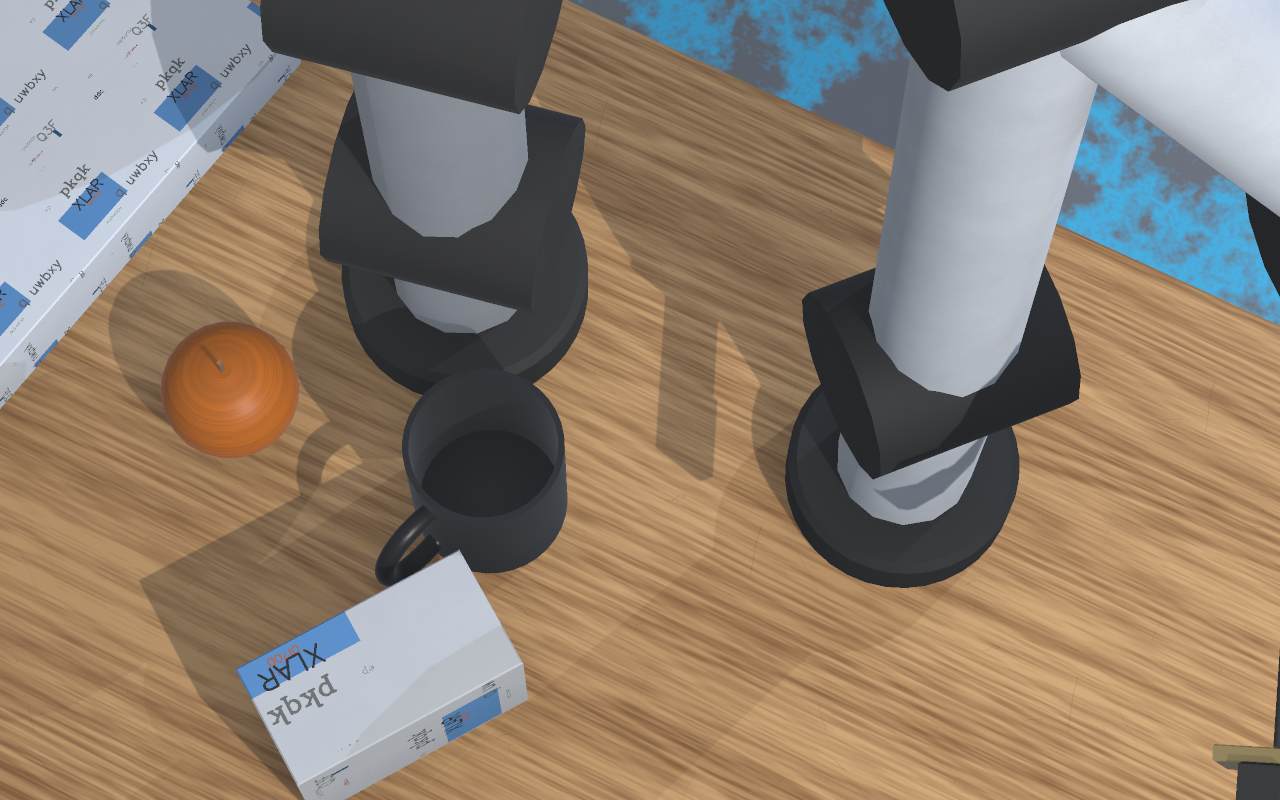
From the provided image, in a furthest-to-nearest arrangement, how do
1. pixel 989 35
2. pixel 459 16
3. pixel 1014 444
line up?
pixel 1014 444 > pixel 459 16 > pixel 989 35

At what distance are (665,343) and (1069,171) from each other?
0.445m

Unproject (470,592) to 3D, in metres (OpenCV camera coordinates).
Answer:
(-0.079, 0.090, 1.360)

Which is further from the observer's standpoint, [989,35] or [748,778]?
[748,778]

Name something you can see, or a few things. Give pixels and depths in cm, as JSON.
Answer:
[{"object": "box", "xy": [386, 681], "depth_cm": 134.6}]

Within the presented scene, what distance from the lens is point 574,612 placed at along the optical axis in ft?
4.718

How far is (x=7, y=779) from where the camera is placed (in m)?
1.410

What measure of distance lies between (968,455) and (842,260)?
0.195 meters

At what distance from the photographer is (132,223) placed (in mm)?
1467

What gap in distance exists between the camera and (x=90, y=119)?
1476 mm

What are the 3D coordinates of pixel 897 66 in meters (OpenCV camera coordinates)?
(0.198, -0.256, 2.239)

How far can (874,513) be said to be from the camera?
4.634 ft

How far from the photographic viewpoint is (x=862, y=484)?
139.0 cm

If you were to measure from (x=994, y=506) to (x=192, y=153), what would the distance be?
44.0 cm

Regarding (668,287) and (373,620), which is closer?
(373,620)

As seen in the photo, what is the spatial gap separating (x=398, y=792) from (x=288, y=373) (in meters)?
0.211

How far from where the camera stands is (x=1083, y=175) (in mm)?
2212

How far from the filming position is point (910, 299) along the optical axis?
1.158m
